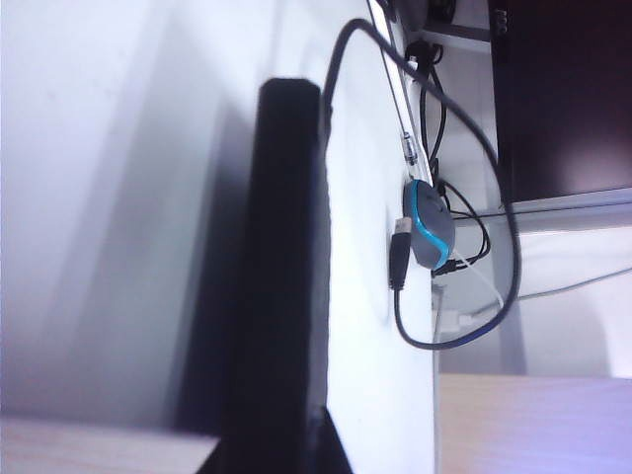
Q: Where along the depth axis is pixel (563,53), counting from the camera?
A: The camera is 16.8 inches from pixel (563,53).
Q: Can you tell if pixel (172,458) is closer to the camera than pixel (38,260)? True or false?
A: false
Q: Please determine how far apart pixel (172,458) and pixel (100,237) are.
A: 1.9 inches
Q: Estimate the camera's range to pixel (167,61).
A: Around 3.9 inches.
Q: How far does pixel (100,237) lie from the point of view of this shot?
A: It's roughly 3.1 inches from the lens.
